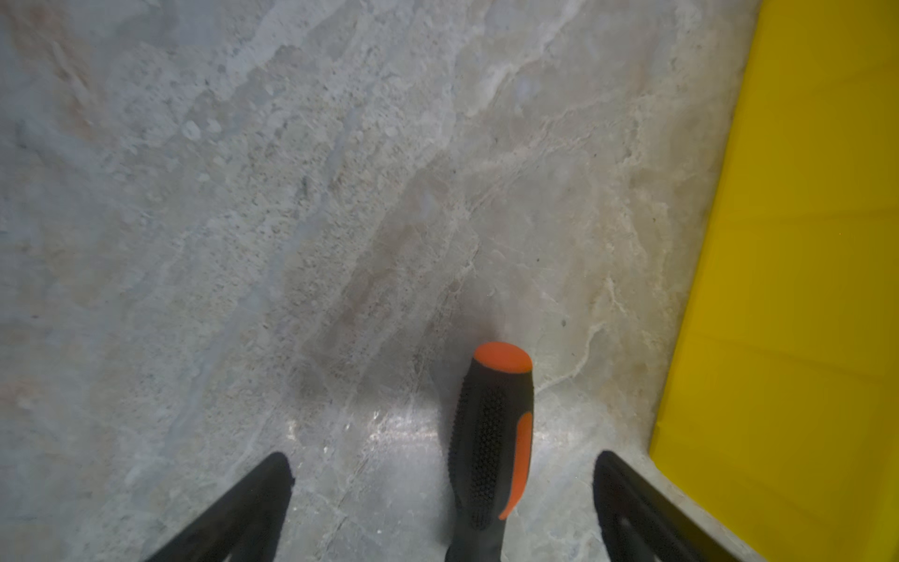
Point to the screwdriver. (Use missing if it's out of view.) (488, 438)
